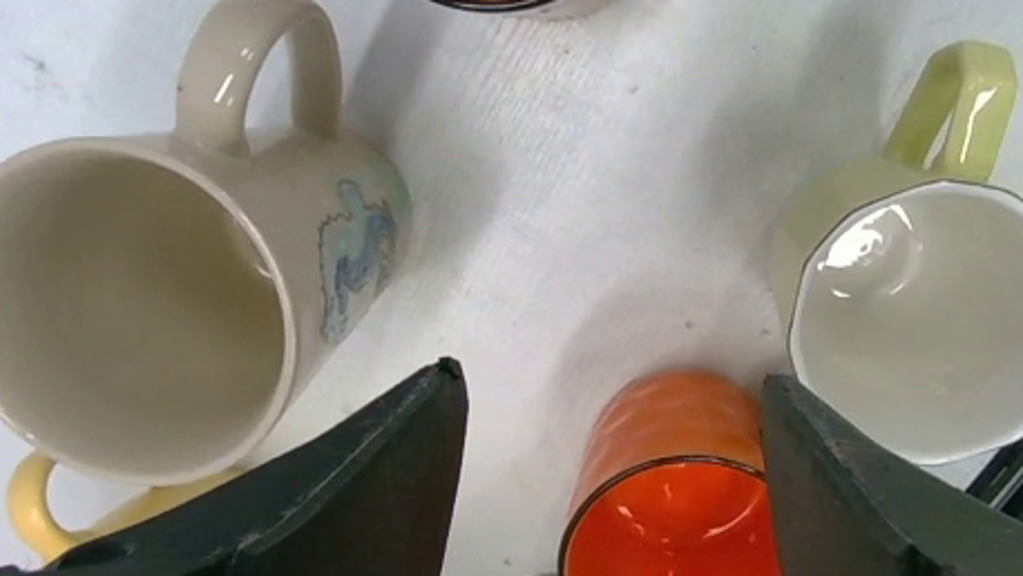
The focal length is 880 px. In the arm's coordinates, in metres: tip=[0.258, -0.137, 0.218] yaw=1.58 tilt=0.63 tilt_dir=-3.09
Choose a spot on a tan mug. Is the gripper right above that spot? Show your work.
Tan mug: at (153, 289)
Going straight down, the gripper lands at: (647, 203)
Error right in the picture: about -0.157 m
Error up in the picture: about -0.018 m
Picture right, in the arm's axes = (cos(yaw), sin(yaw)) = (cos(1.58), sin(1.58)) = (-0.009, 1.000)
Picture up, in the arm's axes = (-sin(yaw), cos(yaw)) = (-1.000, -0.009)
Move = error right * picture right + error up * picture up = -0.157 * (-0.009, 1.000) + (-0.018) * (-1.000, -0.009) = (0.019, -0.157) m
Target = tip + move = (0.258, -0.137) + (0.019, -0.157) = (0.277, -0.294) m
Length of the move = sqrt(0.019^2 + (-0.157)^2) = 0.158 m
Lined up (within 0.02 m)? 0.158 >= 0.02, so no
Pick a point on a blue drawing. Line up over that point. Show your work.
Blue drawing: at (356, 235)
Going straight down, the gripper lands at: (647, 203)
Error right in the picture: about -0.089 m
Error up in the picture: about 0.001 m
Picture right, in the arm's axes = (cos(yaw), sin(yaw)) = (cos(1.58), sin(1.58)) = (-0.009, 1.000)
Picture up, in the arm's axes = (-sin(yaw), cos(yaw)) = (-1.000, -0.009)
Move = error right * picture right + error up * picture up = -0.089 * (-0.009, 1.000) + 0.001 * (-1.000, -0.009) = (0.000, -0.089) m
Target = tip + move = (0.258, -0.137) + (0.000, -0.089) = (0.258, -0.226) m
Length of the move = sqrt(0.000^2 + (-0.089)^2) = 0.089 m
Lined up before moving (within 0.02 m)? 0.089 >= 0.02, so no
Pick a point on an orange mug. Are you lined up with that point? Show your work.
Orange mug: at (668, 568)
Going straight down, the gripper lands at: (647, 203)
Error right in the picture: about 0.011 m
Error up in the picture: about -0.141 m
Picture right, in the arm's axes = (cos(yaw), sin(yaw)) = (cos(1.58), sin(1.58)) = (-0.009, 1.000)
Picture up, in the arm's axes = (-sin(yaw), cos(yaw)) = (-1.000, -0.009)
Move = error right * picture right + error up * picture up = 0.011 * (-0.009, 1.000) + (-0.141) * (-1.000, -0.009) = (0.141, 0.012) m
Target = tip + move = (0.258, -0.137) + (0.141, 0.012) = (0.399, -0.125) m
Length of the move = sqrt(0.141^2 + 0.012^2) = 0.142 m
Lined up (within 0.02 m)? 0.142 >= 0.02, so no
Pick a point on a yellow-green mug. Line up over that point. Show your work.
Yellow-green mug: at (48, 536)
Going straight down, the gripper lands at: (647, 203)
Error right in the picture: about -0.197 m
Error up in the picture: about -0.100 m
Picture right, in the arm's axes = (cos(yaw), sin(yaw)) = (cos(1.58), sin(1.58)) = (-0.009, 1.000)
Picture up, in the arm's axes = (-sin(yaw), cos(yaw)) = (-1.000, -0.009)
Move = error right * picture right + error up * picture up = -0.197 * (-0.009, 1.000) + (-0.100) * (-1.000, -0.009) = (0.102, -0.196) m
Target = tip + move = (0.258, -0.137) + (0.102, -0.196) = (0.360, -0.333) m
Length of the move = sqrt(0.102^2 + (-0.196)^2) = 0.221 m
Lined up before moving (within 0.02 m)? 0.221 >= 0.02, so no
